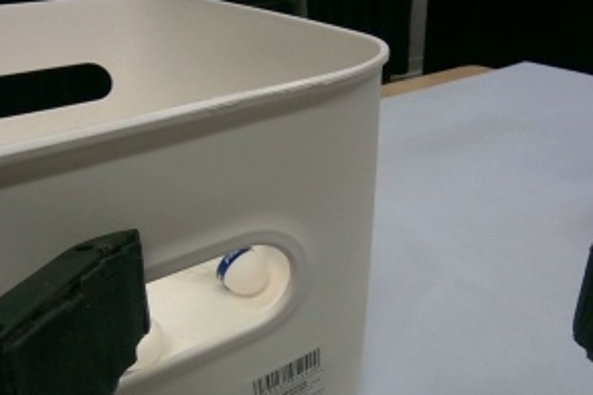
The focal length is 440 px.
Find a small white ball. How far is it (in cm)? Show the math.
Position in the image: (245, 270)
Endpoints: (217, 272), (268, 272)
Apparent size = 268 - 217 = 51 px
Actual size: about 2.9 cm
Depth = focal length * actual size / apparent size = 440 * 2.9 / 51 = 25.0 cm
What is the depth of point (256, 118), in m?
0.100
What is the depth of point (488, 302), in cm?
24.6
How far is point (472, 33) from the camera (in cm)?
113.4
